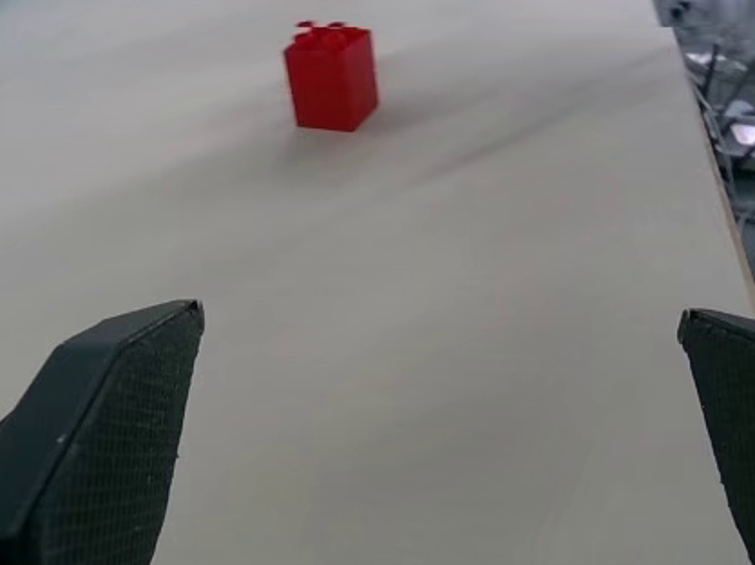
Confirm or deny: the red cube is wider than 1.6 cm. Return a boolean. true
